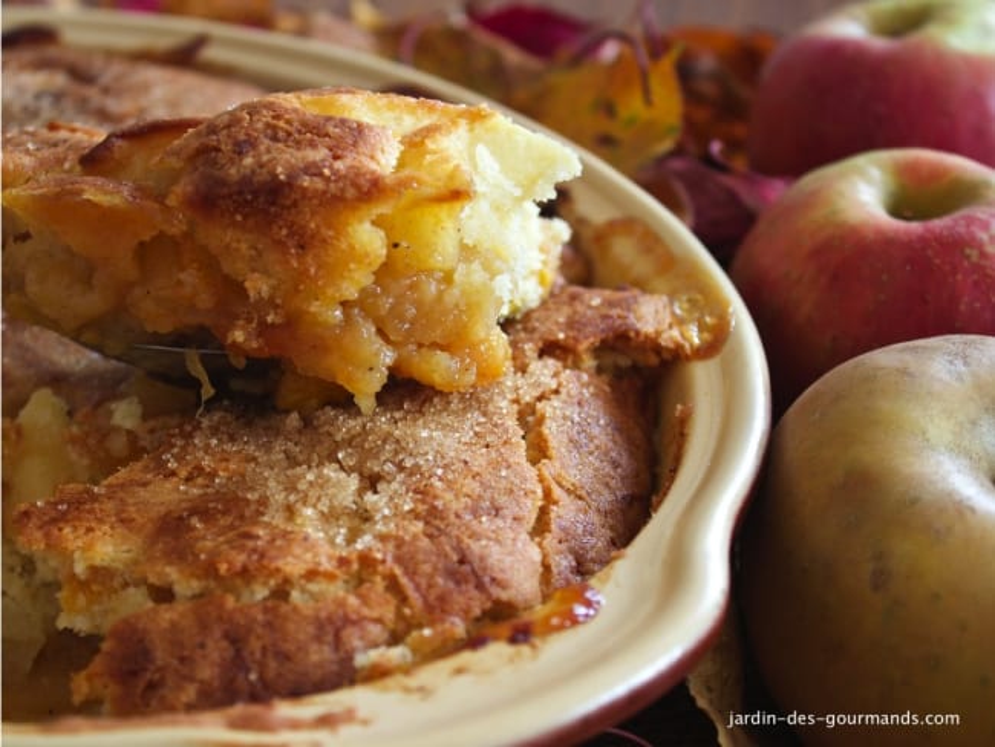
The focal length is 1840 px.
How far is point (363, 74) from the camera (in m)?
0.625
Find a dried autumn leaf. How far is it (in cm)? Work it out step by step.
Location: (610, 104)
Edge pixels: (510, 95), (681, 112)
Apparent size = √((681 - 510)² + (112 - 95)²) = 172 px
Real size ≈ 6.0 cm
Depth = focal length · real size / apparent size = 1840 · 6.0 / 172 = 64.2 cm
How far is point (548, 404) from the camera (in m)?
0.449
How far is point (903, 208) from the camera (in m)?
0.520
